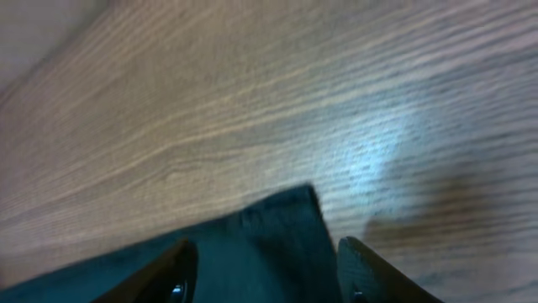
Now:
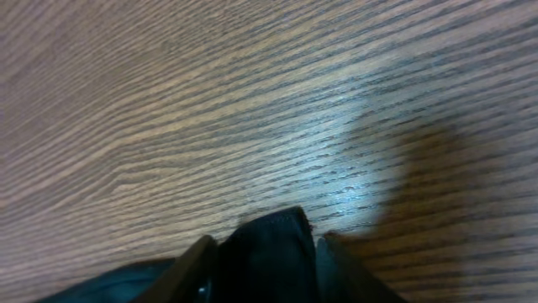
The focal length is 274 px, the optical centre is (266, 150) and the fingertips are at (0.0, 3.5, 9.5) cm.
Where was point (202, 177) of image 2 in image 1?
[230, 168]
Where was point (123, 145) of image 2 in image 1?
[176, 145]
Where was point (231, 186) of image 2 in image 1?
[249, 175]
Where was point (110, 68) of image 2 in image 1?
[168, 91]
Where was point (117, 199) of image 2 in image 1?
[170, 183]
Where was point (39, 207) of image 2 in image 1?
[112, 189]
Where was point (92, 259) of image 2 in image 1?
[151, 226]
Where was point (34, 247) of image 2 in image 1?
[108, 217]
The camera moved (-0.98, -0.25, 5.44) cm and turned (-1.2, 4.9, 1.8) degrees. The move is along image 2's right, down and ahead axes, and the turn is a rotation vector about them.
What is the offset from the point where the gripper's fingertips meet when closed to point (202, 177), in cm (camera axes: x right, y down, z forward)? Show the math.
In image 1: (230, 168)
Lens distortion: small
Without the rotation = (230, 168) rotated by (1.2, -4.9, -1.8) degrees = (206, 164)
Disparity in y = 164 − 177 = -13 px
Pixels from centre = 164 − 150 = 14 px
Depth = (focal length × move down − pixels from centre × move ahead) / disparity = (274 × (-0.25) − 14 × 5.44) / (-13) = (-68.5 − 76.16) / (-13) = -144.66 / (-13) = 11.1 cm
Right of the camera = (x − centre x) × depth / focal length = (202 − 266) × 11.1 / 274 = -2.6 cm
Down from the camera = (y − centre y) × depth / focal length = (177 − 150) × 11.1 / 274 = 1.1 cm
Offset = (right, down, depth) − fingertips = (-2.6, 1.1, 11.1) − (0.0, 3.5, 9.5) = (-2.6, -2.4, 1.6) cm
Would closing now pinch that exact spot? no
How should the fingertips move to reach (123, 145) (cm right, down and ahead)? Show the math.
In image 1: (176, 145)
Lens distortion: small
Without the rotation = (176, 145) rotated by (1.2, -4.9, -1.8) degrees = (149, 142)
Disparity in x = 149 − 123 = 26 px
Pixels from centre = 149 − 266 = -117 px
Depth = (focal length × move right − pixels from centre × move ahead) / disparity = (274 × (-0.98) − (-117) × 5.44) / 26 = (-268.52 − (-636.48)) / 26 = 367.96 / 26 = 14.2 cm
Right of the camera = (x − centre x) × depth / focal length = (123 − 266) × 14.2 / 274 = -7.4 cm
Down from the camera = (y − centre y) × depth / focal length = (145 − 150) × 14.2 / 274 = -0.3 cm
Offset = (right, down, depth) − fingertips = (-7.4, -0.3, 14.2) − (0.0, 3.5, 9.5) = (-7.4, -3.8, 4.7) cm
Would closing now pinch that exact spot? no
